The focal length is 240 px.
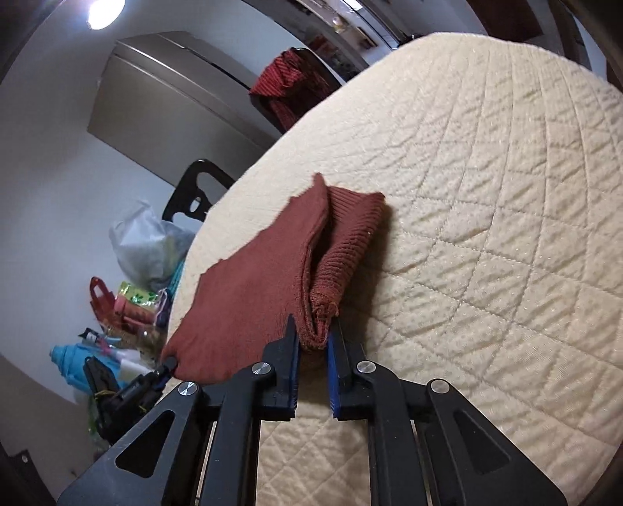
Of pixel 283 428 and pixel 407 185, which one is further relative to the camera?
pixel 407 185

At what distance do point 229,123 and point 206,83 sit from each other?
0.26 m

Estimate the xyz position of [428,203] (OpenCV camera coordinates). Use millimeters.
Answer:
(80, -39, 144)

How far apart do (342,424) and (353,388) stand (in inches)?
2.65

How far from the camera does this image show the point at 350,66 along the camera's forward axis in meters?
2.07

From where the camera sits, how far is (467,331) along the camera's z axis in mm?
93

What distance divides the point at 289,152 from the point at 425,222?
0.36 metres

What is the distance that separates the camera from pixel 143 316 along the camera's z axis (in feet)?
2.36

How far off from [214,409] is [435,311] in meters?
0.11

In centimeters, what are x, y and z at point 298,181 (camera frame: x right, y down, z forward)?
(-1.6, -11.2, 32.5)

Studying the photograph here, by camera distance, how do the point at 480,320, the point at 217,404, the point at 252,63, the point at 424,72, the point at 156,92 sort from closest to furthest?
the point at 217,404
the point at 480,320
the point at 424,72
the point at 156,92
the point at 252,63

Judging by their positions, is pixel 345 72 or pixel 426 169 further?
pixel 345 72

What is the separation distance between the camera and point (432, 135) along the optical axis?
0.17 metres

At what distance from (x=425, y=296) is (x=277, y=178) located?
0.35 meters

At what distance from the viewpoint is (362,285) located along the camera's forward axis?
156mm

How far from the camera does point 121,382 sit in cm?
46.6

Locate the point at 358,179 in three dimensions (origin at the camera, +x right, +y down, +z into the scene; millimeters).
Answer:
(47, -79, 218)

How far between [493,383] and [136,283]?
1.11 meters

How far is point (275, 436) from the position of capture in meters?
0.14

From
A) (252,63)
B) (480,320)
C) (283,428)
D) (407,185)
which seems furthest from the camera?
(252,63)

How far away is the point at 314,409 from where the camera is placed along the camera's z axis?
130 mm

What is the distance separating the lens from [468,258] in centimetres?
10.8

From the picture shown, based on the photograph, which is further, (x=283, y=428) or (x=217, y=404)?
(x=283, y=428)
